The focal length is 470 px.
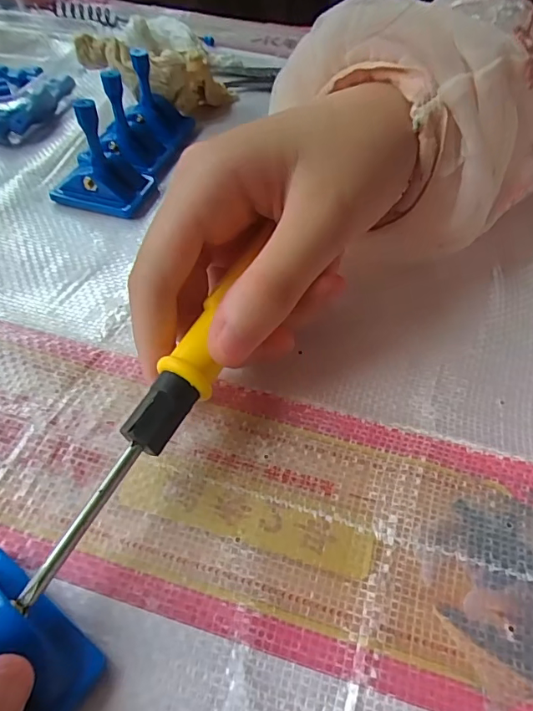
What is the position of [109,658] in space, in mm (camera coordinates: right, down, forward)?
(-38, 74, 115)

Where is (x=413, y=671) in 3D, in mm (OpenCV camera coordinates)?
(36, 77, 115)

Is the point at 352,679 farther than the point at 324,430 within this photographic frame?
No

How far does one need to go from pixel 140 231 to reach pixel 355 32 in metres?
0.122

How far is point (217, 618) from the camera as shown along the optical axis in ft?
0.396

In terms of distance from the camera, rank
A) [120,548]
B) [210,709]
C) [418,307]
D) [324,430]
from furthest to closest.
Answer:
[418,307] → [324,430] → [120,548] → [210,709]

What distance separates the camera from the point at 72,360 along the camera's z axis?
16.9cm

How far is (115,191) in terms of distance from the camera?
0.761ft

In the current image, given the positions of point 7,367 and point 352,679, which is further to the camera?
point 7,367

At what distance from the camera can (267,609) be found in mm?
122

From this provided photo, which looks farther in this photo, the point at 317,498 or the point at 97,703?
the point at 317,498

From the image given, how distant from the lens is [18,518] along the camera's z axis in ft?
0.443

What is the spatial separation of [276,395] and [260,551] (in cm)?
5.3

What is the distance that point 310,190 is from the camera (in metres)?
0.136

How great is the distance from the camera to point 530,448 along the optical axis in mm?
155

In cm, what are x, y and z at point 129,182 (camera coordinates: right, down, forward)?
(-6.9, -8.7, 23.9)

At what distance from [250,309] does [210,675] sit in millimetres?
92

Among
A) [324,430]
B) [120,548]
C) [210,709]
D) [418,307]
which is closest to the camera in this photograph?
[210,709]

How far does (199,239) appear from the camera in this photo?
0.454ft

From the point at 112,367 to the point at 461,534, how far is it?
126mm

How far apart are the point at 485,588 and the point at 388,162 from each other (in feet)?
0.411

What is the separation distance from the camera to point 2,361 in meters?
0.167

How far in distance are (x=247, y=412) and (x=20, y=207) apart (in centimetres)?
16.3
